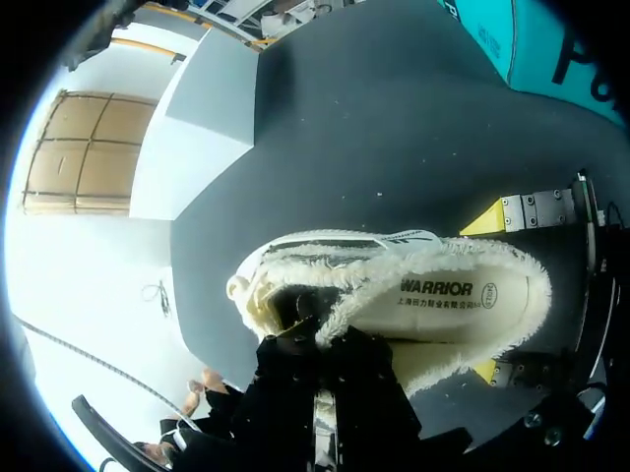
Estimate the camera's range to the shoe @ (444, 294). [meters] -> Roughly 0.110 m from the viewpoint.
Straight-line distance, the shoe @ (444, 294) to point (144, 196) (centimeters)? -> roughly 45.8 cm
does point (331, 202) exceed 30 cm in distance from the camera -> no
